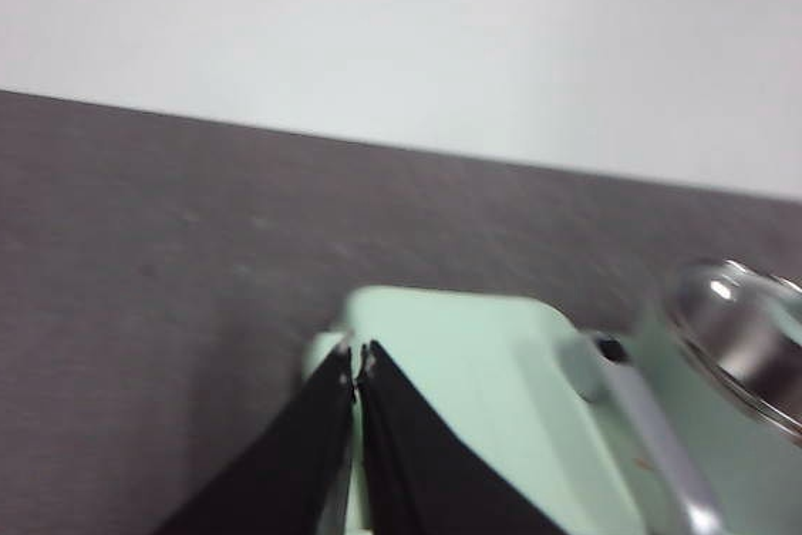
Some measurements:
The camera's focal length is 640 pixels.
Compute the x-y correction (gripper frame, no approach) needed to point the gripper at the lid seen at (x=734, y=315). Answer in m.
right 0.261 metres / down 0.157 metres
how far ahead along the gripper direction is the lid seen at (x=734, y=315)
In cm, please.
29.3 centimetres
